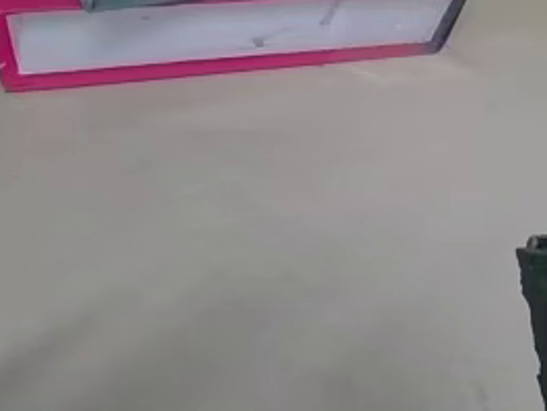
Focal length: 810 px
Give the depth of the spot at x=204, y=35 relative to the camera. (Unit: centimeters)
23
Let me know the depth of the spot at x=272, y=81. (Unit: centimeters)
24
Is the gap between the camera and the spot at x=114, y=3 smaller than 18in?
yep
